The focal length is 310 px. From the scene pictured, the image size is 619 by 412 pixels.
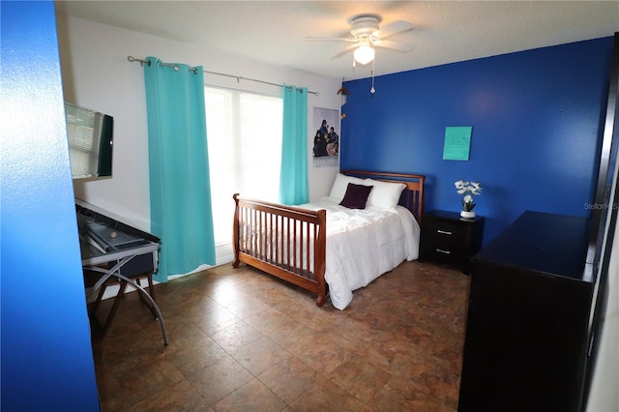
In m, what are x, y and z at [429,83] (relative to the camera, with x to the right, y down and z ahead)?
(1.44, -1.46, 3.72)

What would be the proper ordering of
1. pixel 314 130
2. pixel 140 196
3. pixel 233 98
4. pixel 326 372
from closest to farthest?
pixel 326 372, pixel 140 196, pixel 233 98, pixel 314 130

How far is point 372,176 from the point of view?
171 inches

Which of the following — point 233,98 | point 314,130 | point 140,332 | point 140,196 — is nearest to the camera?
point 140,332

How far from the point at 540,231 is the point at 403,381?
121 cm

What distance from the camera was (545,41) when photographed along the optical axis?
2781mm

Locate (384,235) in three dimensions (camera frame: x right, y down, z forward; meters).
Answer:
(0.79, 0.31, 3.28)

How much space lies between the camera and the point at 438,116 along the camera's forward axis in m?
3.71

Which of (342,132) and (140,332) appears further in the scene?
(342,132)

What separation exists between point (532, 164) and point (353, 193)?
1.89 metres

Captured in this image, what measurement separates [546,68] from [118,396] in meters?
4.23

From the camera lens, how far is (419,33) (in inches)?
102

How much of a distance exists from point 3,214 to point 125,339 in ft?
5.77

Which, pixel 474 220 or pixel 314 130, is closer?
pixel 474 220

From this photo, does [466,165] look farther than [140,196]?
Yes

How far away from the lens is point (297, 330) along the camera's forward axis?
2.29 meters

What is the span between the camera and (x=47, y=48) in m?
0.77

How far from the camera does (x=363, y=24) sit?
227 centimetres

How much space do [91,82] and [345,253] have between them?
251cm

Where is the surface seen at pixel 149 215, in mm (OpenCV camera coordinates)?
(-1497, 86, 2918)

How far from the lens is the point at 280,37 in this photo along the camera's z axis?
8.90 feet

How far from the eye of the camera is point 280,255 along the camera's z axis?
2.97 meters

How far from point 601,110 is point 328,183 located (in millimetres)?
3008
